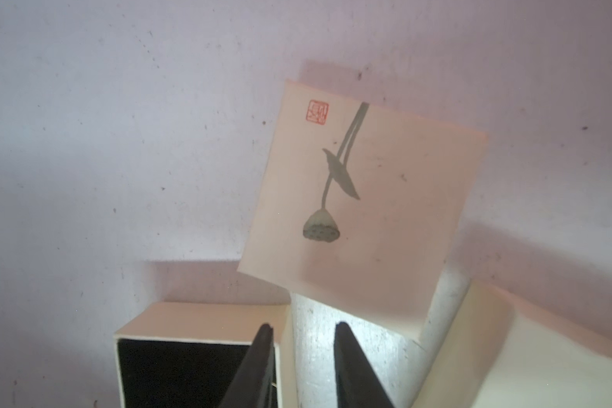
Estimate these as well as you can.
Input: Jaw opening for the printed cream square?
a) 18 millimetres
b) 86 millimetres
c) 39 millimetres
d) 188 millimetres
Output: b
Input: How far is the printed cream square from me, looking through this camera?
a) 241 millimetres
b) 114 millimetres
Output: b
